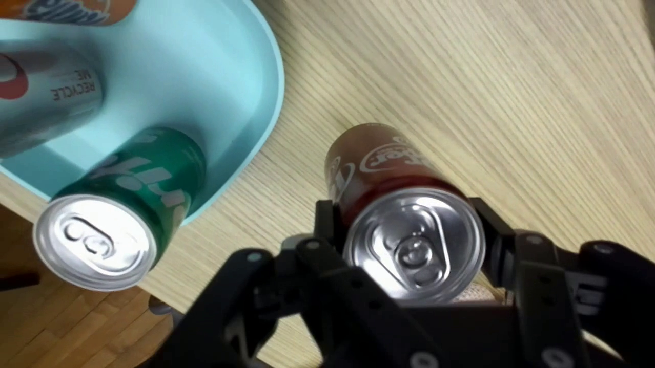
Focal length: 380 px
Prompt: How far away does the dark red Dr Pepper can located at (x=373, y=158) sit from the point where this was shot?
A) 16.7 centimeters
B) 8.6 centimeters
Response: A) 16.7 centimeters

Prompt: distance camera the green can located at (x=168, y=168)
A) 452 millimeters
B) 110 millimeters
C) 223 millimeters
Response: C) 223 millimeters

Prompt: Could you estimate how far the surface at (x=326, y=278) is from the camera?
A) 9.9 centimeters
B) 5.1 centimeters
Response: A) 9.9 centimeters

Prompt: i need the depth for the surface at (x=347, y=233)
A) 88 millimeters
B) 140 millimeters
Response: B) 140 millimeters

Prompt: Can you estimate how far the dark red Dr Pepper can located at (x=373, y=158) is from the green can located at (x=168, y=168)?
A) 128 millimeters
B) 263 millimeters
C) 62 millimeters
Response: A) 128 millimeters

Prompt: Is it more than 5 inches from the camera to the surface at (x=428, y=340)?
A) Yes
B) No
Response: B) No

